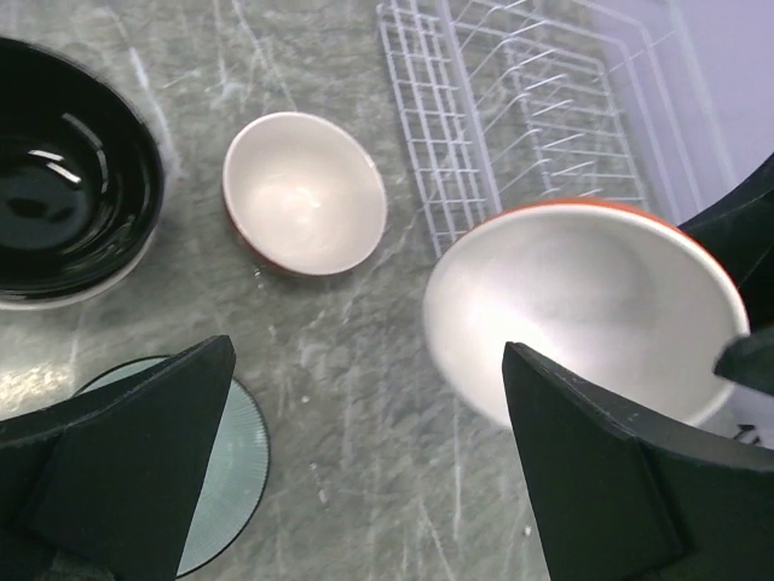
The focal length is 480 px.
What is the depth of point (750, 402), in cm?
66.2
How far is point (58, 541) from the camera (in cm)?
7.2
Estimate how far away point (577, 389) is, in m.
0.101
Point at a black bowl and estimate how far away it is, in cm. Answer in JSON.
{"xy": [67, 195], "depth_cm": 24.3}
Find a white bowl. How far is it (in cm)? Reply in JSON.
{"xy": [305, 195], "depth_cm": 36.9}
